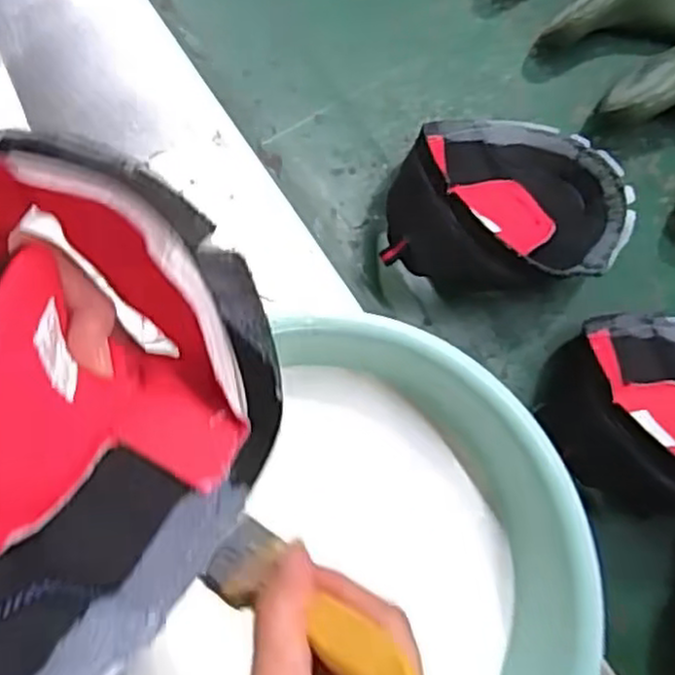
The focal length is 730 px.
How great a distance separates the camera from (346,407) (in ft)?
1.684

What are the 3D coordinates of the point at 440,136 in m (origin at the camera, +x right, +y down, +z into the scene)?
(0.085, -0.170, 0.610)

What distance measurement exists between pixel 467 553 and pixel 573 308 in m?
0.234

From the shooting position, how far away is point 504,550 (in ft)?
1.694

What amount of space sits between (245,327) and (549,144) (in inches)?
17.57

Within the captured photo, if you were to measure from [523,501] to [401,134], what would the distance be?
0.322 metres

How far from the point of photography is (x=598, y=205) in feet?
2.096

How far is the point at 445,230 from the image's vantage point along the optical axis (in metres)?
0.535

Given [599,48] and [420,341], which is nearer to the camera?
[420,341]

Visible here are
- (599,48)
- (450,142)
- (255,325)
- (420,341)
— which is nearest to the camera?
(255,325)

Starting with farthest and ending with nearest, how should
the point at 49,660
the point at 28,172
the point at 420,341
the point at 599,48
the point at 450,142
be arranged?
1. the point at 599,48
2. the point at 450,142
3. the point at 420,341
4. the point at 49,660
5. the point at 28,172

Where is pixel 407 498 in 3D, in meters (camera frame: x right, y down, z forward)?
(0.044, 0.103, 0.518)

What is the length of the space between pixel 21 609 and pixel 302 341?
251mm

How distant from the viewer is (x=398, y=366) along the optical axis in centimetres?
48.9

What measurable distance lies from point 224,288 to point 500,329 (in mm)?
391

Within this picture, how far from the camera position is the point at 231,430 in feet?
1.037

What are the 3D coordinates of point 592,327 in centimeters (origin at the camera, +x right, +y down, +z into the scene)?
(20.2, -1.3, 61.8)

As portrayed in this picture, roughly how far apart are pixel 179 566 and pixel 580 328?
0.443 meters

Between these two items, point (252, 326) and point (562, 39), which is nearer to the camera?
point (252, 326)

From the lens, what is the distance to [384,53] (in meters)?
0.654

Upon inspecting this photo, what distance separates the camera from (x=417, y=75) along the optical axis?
65.6cm

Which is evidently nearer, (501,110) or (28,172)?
(28,172)

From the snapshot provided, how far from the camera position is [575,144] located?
2.118ft
